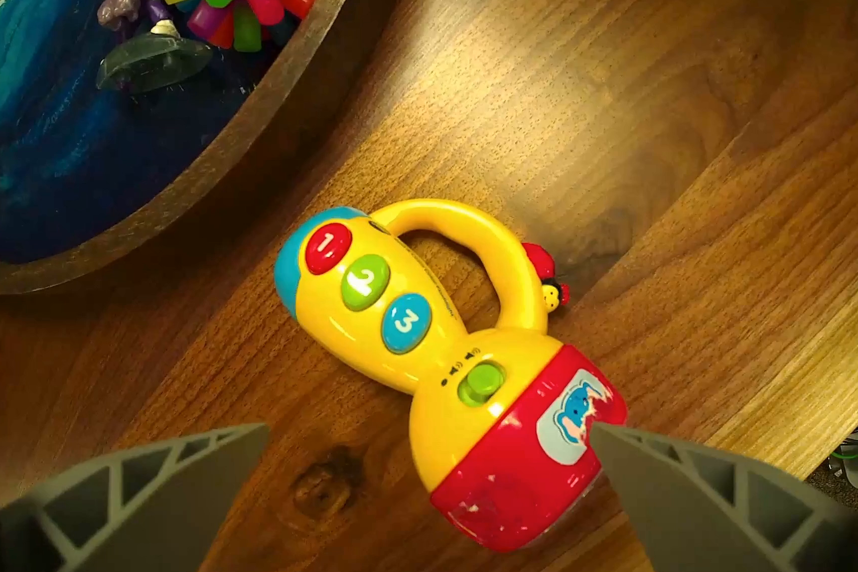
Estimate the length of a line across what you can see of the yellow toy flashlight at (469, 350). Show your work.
Physical size ≈ 12.8 cm
Edge pixels: (367, 215), (579, 496)
Apparent size = √((579 − 367)² + (496 − 215)²) = 352 px
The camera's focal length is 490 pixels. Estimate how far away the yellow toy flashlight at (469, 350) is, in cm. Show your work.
Depth = focal length × physical size ÷ apparent size = 490 × 12.8 ÷ 352 = 17.8 cm
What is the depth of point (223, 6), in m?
0.18
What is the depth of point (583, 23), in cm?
21.4
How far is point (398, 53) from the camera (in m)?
0.23
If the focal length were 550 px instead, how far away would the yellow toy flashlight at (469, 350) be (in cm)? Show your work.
Depth = focal length × physical size ÷ apparent size = 550 × 12.8 ÷ 352 = 20.0 cm
